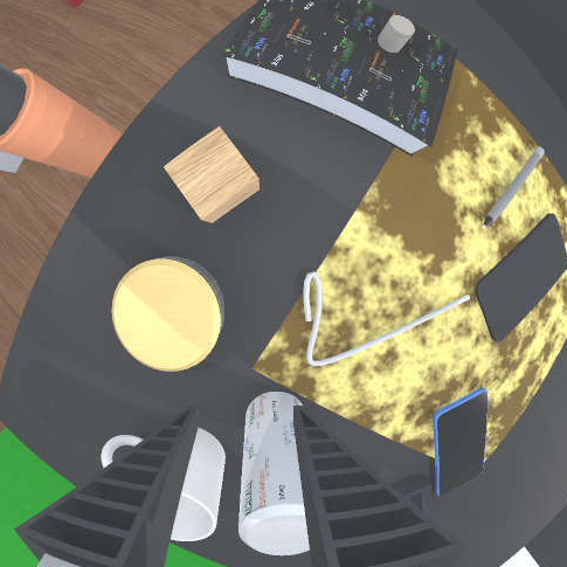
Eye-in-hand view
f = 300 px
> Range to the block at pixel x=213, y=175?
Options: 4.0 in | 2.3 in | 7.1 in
7.1 in
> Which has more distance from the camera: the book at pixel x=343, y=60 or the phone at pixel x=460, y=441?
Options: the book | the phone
the phone
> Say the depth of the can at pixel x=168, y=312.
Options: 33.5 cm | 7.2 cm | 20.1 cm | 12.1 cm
20.1 cm
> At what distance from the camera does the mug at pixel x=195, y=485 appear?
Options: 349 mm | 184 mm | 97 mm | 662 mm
184 mm
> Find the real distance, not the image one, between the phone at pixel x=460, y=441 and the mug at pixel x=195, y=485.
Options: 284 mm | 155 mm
284 mm
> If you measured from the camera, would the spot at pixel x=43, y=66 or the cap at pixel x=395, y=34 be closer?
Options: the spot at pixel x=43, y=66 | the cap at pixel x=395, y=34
the cap at pixel x=395, y=34
